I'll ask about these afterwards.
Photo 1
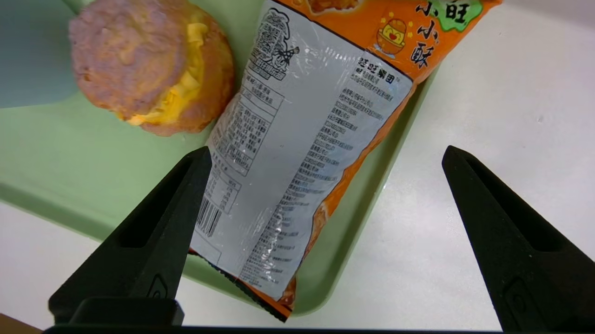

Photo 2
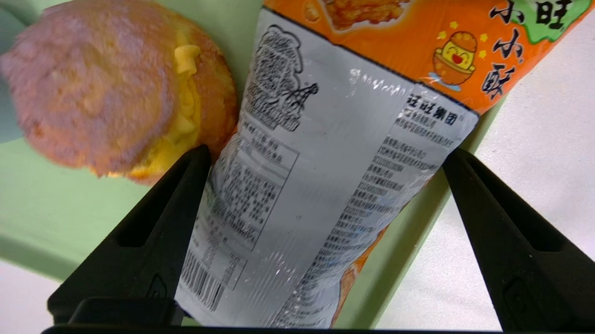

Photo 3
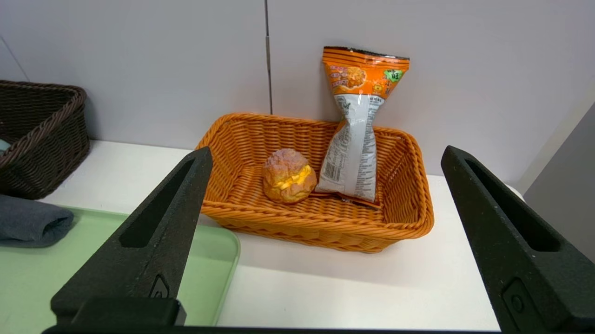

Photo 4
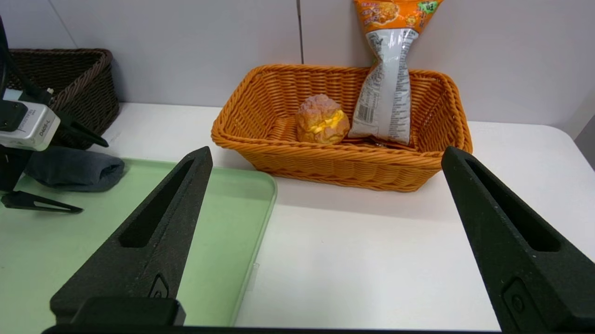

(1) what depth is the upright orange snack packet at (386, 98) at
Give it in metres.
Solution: Around 0.380 metres
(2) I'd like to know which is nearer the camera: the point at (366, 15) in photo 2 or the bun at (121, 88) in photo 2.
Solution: The point at (366, 15) in photo 2
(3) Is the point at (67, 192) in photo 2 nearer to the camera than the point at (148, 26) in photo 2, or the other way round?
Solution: The point at (148, 26) in photo 2
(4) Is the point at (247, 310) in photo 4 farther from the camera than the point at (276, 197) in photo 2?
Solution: Yes
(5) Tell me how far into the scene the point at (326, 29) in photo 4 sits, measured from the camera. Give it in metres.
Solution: Around 0.424 metres
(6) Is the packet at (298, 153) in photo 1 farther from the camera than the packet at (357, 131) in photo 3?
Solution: No
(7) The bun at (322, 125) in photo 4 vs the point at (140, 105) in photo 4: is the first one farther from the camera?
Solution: No
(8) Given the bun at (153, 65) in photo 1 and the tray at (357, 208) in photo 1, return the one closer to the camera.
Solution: The bun
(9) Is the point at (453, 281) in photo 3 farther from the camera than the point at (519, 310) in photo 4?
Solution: Yes
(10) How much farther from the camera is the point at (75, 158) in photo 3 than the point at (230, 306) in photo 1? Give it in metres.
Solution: 0.255 metres
